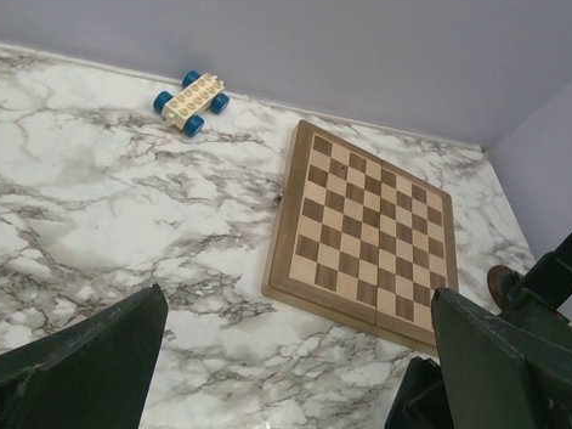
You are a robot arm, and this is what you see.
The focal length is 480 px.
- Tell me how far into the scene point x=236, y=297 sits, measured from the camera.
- 53.3 cm, roughly.
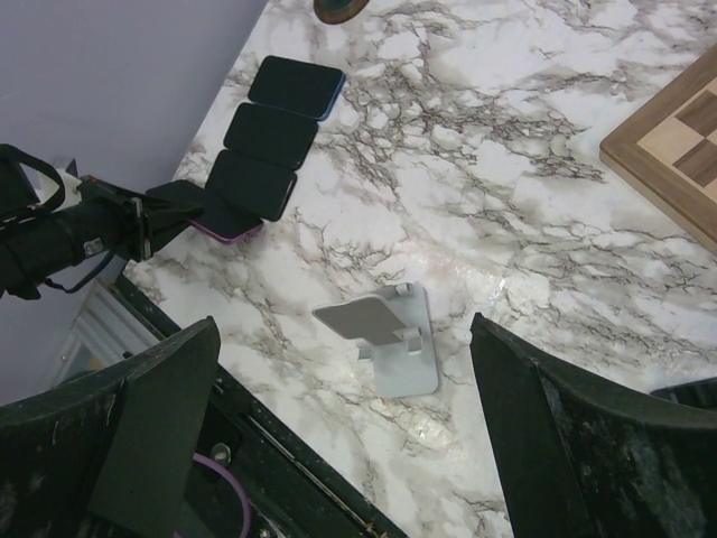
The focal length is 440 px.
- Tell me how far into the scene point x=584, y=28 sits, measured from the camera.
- 43.5 cm, roughly.
